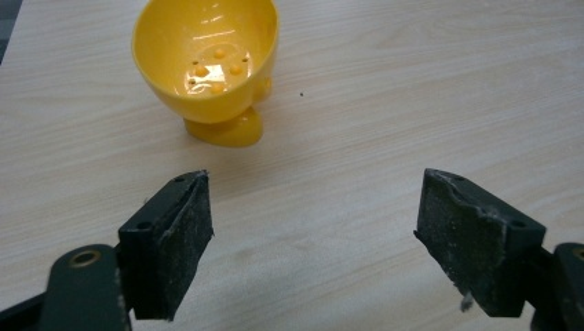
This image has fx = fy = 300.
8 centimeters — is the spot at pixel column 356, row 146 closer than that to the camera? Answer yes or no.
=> No
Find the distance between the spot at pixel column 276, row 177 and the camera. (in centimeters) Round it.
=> 17
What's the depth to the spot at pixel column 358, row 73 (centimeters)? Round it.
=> 23
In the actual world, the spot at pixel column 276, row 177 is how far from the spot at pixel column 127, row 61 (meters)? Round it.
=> 0.16
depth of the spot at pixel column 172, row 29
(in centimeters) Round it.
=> 19
